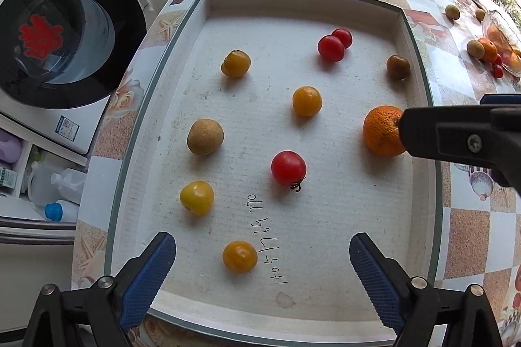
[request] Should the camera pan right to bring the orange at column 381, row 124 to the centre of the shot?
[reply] yes
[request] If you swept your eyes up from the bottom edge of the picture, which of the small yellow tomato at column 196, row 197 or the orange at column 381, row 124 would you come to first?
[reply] the small yellow tomato
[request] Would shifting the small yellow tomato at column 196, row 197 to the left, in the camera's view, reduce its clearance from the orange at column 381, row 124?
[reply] no
